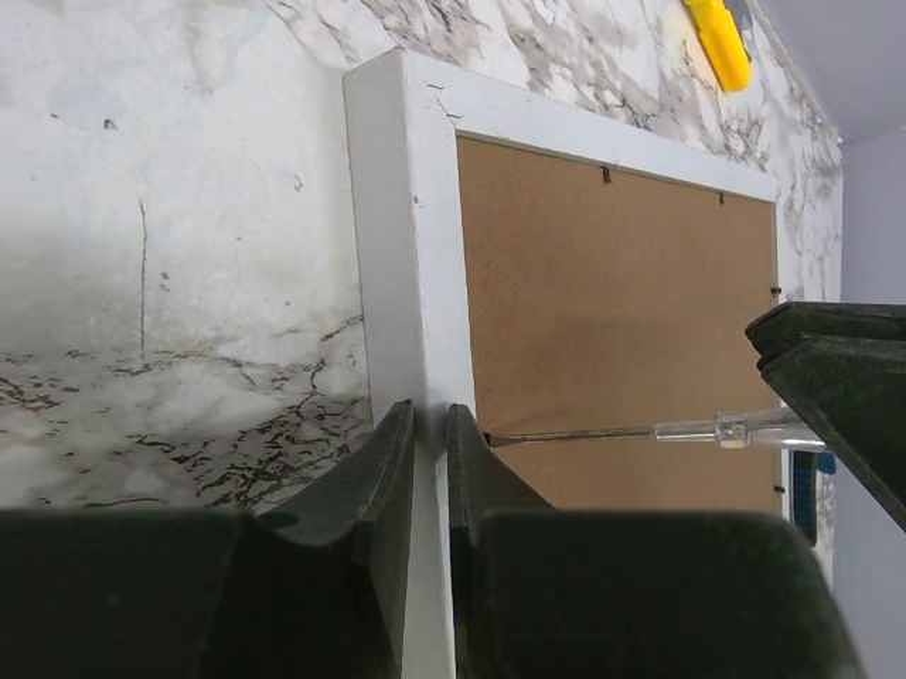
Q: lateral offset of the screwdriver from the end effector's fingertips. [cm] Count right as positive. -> +8.7
